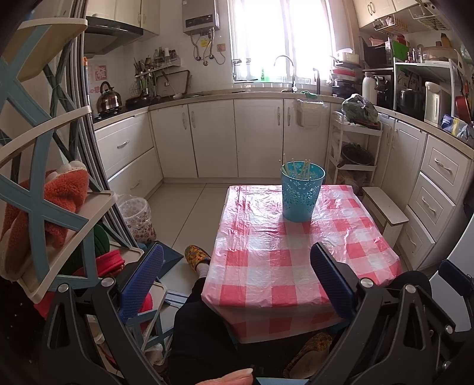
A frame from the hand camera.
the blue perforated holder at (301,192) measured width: 11.3 cm
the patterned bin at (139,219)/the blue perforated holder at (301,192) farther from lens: the patterned bin
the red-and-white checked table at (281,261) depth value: 42.5 cm
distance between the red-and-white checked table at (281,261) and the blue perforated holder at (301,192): 19.0 cm
